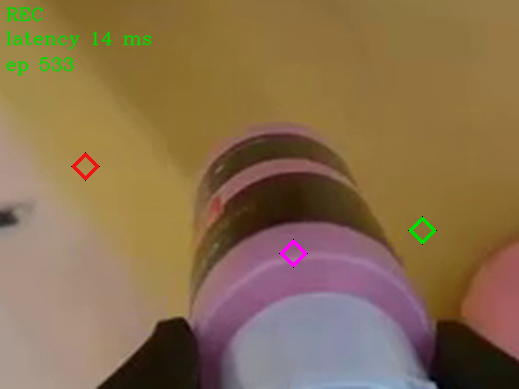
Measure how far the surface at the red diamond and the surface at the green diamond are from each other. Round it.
9 centimeters
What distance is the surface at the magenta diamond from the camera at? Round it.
10 centimeters
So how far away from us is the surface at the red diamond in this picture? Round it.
22 centimeters
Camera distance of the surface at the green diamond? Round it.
23 centimeters
